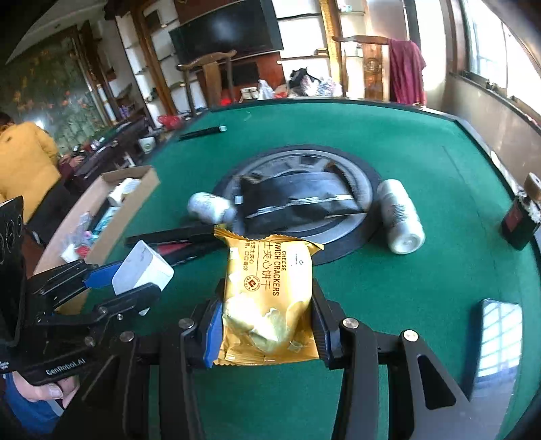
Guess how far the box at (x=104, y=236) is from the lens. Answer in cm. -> 24.0 cm.
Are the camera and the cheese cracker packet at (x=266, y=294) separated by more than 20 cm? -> Nope.
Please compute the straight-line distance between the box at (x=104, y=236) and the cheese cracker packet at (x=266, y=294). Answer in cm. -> 28.2 cm.
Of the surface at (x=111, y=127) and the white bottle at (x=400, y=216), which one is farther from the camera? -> The surface at (x=111, y=127).
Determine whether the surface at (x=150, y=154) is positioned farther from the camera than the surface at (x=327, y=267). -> Yep.
